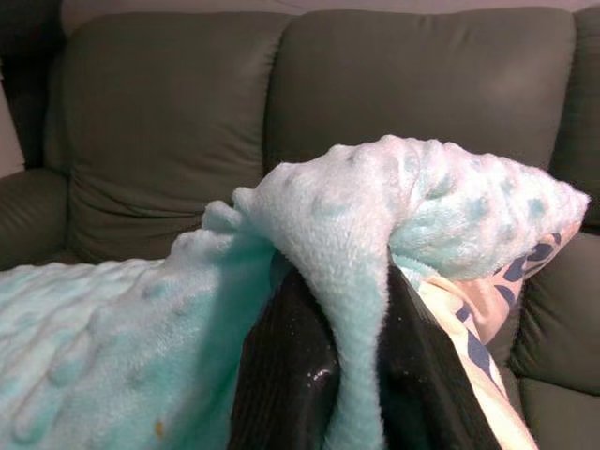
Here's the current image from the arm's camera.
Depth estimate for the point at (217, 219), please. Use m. ~0.115 metres
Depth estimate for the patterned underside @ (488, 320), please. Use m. ~0.141 metres
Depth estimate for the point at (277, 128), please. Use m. ~0.804 metres
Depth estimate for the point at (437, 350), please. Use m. ~0.060 metres
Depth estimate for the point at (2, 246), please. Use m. ~0.847 metres
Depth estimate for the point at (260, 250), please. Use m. ~0.099 metres
